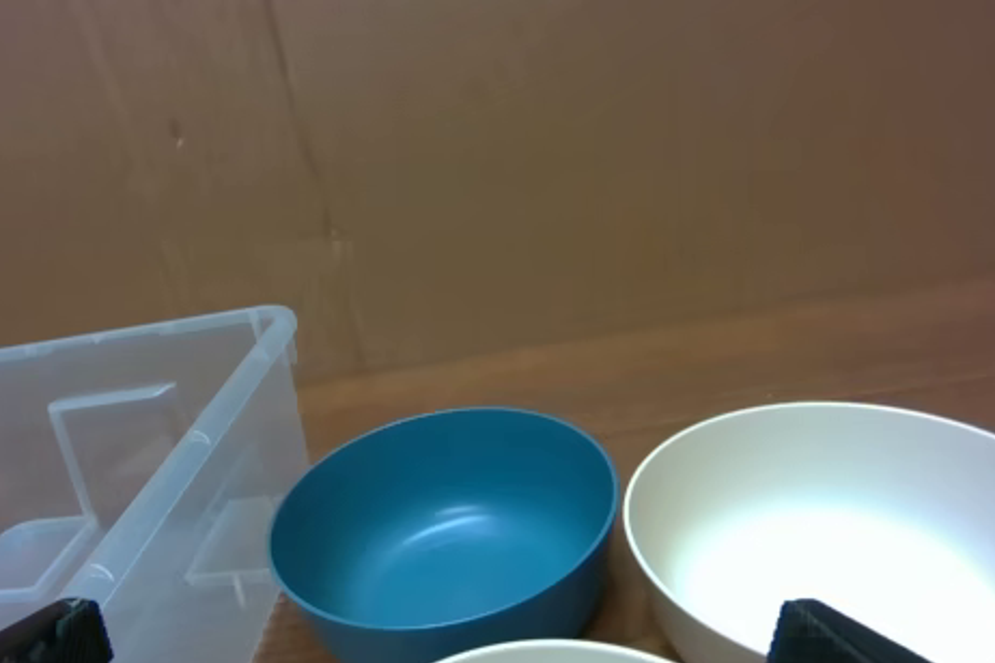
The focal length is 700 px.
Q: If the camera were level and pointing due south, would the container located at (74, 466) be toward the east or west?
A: east
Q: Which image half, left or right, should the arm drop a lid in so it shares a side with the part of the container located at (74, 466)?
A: left
